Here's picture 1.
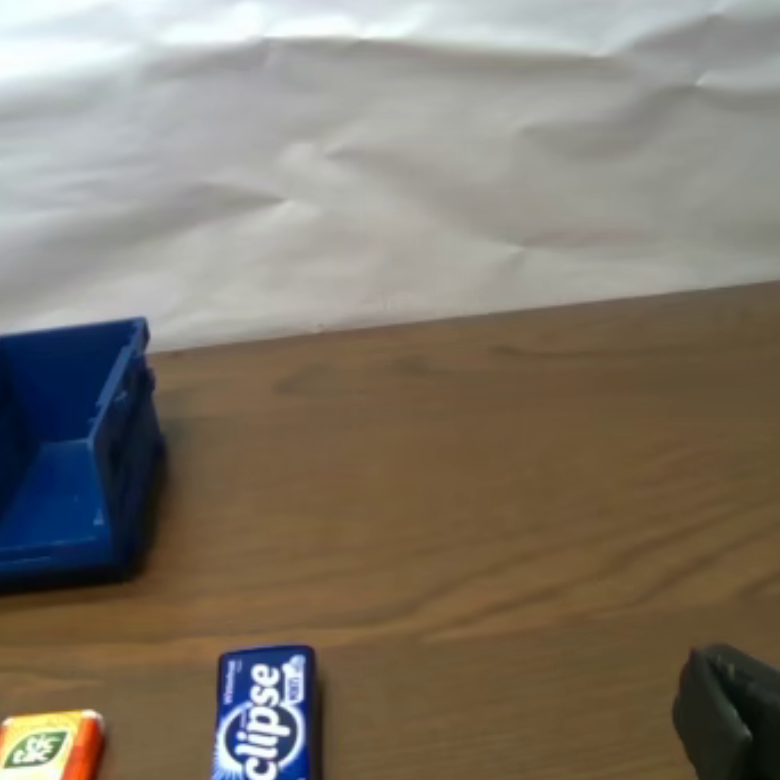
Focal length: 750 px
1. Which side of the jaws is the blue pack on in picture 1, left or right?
left
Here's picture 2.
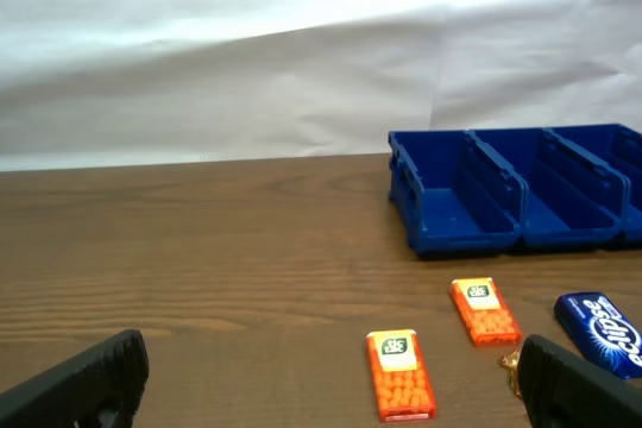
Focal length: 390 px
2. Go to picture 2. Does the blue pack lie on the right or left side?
right
